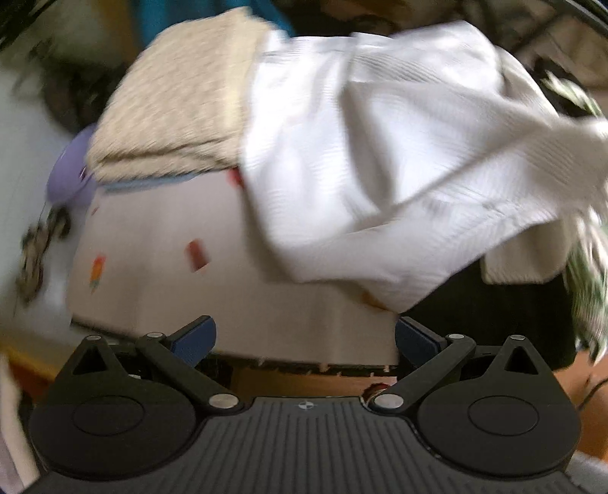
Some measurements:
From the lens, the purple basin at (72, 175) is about 34 inches away.
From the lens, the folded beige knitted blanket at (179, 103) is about 11 inches away.
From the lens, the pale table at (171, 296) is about 10 inches away.
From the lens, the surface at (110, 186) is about 12 inches away.
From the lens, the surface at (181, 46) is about 13 inches away.
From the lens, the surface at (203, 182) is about 12 inches away.
